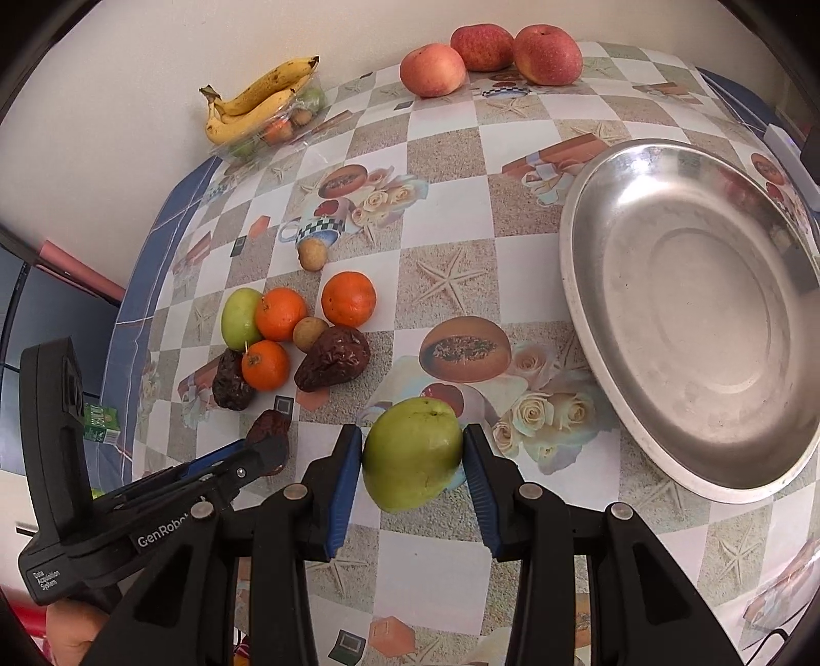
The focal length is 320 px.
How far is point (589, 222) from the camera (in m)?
0.153
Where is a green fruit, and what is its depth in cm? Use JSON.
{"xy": [411, 456], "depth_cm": 10.6}
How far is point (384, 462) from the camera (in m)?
0.109
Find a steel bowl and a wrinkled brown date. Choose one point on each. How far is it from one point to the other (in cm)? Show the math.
Steel bowl: at (673, 290), depth ~ 13.9 cm
Wrinkled brown date: at (337, 357), depth ~ 17.3 cm
Offset across the image ~ 20.6 cm
Depth offset = 17.3 - 13.9 = 3.4 cm
Straight-line distance = sqrt(offset across the image**2 + depth offset**2) = sqrt(20.6**2 + 3.4**2) = 20.9 cm
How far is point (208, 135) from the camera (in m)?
0.328
